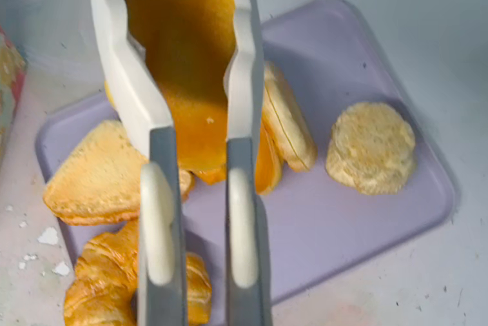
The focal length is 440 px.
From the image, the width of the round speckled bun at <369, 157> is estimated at 8.2 cm.
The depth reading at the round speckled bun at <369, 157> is 40.5 cm.
